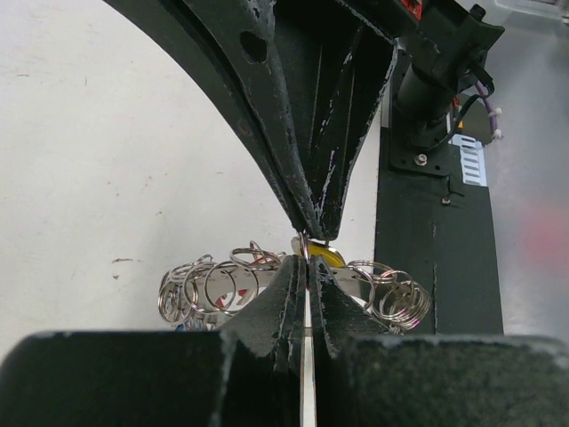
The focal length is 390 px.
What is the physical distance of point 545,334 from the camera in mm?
348

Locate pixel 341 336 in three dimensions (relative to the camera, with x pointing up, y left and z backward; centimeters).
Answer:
(-2.4, -1.1, -7.4)

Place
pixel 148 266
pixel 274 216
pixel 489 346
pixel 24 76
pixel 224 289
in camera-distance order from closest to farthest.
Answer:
1. pixel 489 346
2. pixel 224 289
3. pixel 148 266
4. pixel 274 216
5. pixel 24 76

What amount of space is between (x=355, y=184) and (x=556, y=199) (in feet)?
0.79

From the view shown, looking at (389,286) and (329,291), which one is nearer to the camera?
(329,291)

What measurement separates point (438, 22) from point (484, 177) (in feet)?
0.60

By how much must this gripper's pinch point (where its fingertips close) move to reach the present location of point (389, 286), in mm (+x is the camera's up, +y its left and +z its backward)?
(-11, -36, -13)

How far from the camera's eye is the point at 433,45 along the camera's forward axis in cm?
35.5

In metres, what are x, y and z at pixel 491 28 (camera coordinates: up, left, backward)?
(0.166, -0.185, -0.331)

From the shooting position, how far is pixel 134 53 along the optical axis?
47.8 centimetres

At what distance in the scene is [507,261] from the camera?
0.38 m

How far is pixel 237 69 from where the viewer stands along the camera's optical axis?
4.49 inches

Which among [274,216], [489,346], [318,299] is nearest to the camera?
[489,346]

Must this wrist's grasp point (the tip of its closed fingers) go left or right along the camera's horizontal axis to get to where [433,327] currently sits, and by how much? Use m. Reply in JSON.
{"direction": "right", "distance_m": 0.128}

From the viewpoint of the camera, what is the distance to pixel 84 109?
16.99 inches

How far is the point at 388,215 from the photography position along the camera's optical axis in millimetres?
397

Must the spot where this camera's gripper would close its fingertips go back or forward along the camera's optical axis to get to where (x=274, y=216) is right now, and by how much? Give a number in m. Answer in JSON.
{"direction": "forward", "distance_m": 0.237}

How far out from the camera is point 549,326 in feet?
1.15

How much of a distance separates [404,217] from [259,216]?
0.15 meters

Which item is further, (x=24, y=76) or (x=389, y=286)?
(x=24, y=76)

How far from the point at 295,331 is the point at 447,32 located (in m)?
0.35

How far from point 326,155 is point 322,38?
0.131 feet

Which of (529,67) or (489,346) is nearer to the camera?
(489,346)

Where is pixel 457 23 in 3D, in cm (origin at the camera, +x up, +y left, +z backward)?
(17.1, -15.5, -33.5)

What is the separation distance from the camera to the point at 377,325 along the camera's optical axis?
0.08 m

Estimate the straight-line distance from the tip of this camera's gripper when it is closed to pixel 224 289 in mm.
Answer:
38

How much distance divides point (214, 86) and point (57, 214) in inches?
12.21
